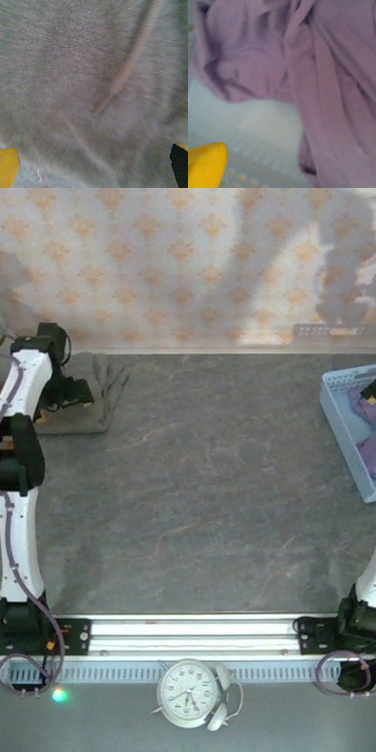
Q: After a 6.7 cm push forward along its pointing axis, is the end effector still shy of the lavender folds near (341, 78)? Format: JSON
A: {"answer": false}
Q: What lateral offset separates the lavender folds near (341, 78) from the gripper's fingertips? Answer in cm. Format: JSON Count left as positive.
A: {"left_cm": -3.0}
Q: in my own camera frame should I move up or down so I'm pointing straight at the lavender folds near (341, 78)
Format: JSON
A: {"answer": "up"}
